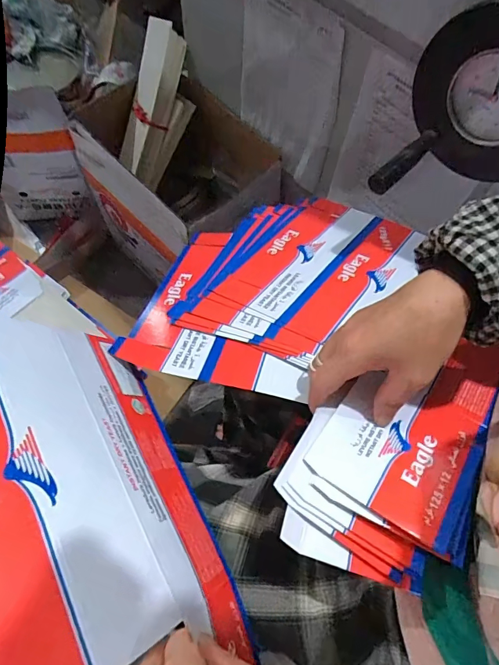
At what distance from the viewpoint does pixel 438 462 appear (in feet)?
1.024

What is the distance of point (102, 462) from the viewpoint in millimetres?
291

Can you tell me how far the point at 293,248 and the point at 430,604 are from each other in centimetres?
36.3

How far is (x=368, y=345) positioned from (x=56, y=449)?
0.219 m

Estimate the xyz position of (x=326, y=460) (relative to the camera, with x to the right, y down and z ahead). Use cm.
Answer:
(5.7, 9.5, 31.4)

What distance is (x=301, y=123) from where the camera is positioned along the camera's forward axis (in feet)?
2.339

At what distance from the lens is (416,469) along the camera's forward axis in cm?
30.7

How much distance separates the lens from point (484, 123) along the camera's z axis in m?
0.400

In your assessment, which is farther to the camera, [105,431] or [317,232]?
[317,232]

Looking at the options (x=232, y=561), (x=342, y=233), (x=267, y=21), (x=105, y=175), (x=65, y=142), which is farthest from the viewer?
(x=65, y=142)

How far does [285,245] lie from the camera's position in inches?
19.82

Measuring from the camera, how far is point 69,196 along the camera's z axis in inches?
44.33

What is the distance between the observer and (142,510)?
0.290 m

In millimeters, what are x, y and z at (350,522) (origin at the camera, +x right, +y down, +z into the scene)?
(70, 132, 293)

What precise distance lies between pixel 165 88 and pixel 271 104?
0.255 meters

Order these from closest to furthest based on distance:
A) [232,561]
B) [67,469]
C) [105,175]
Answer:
[67,469] → [232,561] → [105,175]

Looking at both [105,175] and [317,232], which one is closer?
[317,232]

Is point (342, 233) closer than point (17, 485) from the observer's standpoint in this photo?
No

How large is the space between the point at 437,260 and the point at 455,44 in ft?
0.695

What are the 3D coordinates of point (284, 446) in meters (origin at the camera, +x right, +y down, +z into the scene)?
(0.044, 0.145, 0.532)

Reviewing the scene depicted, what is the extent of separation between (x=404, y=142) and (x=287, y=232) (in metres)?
0.257

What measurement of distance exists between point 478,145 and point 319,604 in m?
0.445

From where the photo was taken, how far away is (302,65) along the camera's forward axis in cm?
63.6
